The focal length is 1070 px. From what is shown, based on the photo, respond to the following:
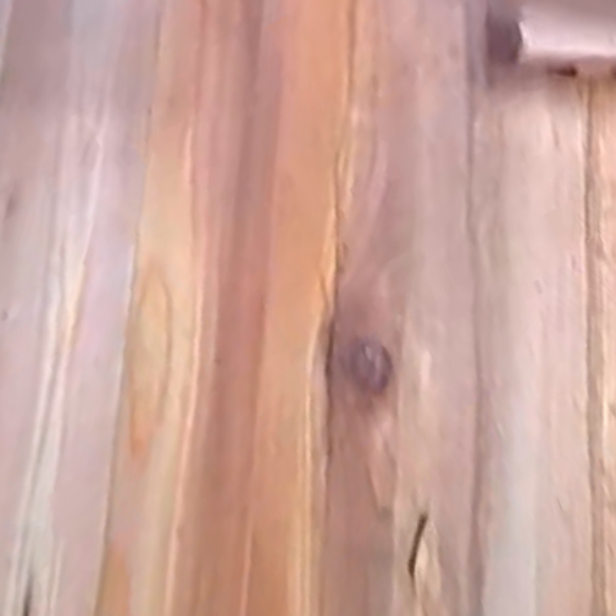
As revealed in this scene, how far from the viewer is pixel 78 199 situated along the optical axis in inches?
19.89

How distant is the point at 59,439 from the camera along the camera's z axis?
1.590 ft

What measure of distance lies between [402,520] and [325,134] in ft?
0.582

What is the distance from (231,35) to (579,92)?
0.168 m

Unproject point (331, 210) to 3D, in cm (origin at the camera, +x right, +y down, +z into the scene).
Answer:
(1.1, -4.5, 49.0)

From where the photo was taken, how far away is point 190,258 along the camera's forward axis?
49.5cm

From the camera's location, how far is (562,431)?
467 millimetres

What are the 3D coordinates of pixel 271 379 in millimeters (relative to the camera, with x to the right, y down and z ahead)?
(-16, 31, 483)

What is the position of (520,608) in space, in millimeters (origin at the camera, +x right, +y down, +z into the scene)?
(90, 127, 458)

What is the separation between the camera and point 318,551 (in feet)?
1.547

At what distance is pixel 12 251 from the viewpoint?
50.3 centimetres

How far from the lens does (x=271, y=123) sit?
0.499 m

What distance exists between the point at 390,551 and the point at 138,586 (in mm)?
108

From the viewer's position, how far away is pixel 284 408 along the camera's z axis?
1.577 feet

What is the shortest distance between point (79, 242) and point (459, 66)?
19.4 cm

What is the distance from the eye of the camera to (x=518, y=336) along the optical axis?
474mm

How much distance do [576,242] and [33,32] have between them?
0.274 meters

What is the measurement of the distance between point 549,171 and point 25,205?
0.243 m
